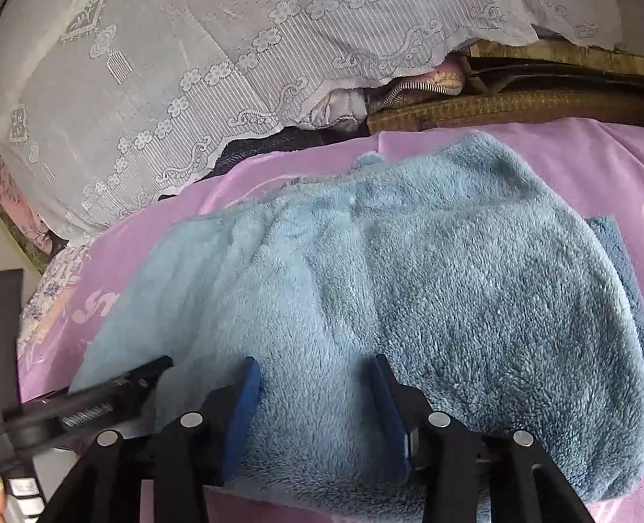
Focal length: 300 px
> is the surface at (349, 288) nearer to camera compared to the woven mat at (506, 103)
Return JSON.
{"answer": true}
> Which of the surface at (84, 261) and the surface at (419, 98) is at the greater distance from the camera? Return JSON.
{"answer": "surface at (84, 261)"}
> Estimate how far from the lens the surface at (357, 482) is. (Unit: inches) Roughly is fine. Return JSON.
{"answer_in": 3}
> What is the true 3D distance from the surface at (357, 482) to the woven mat at (506, 103) (inches)? Roughly is fine. Return JSON.
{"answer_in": 19}
